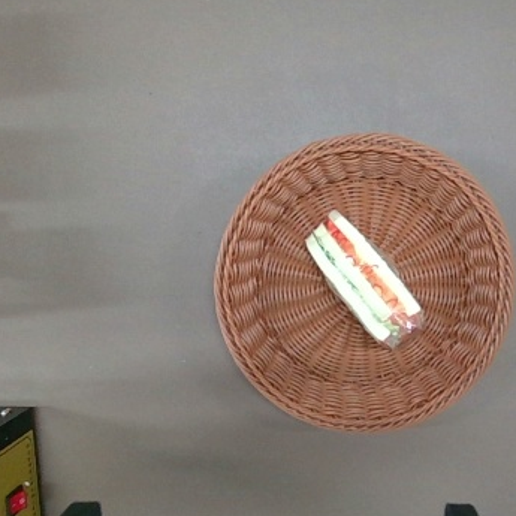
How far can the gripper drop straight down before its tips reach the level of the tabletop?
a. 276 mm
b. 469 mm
b
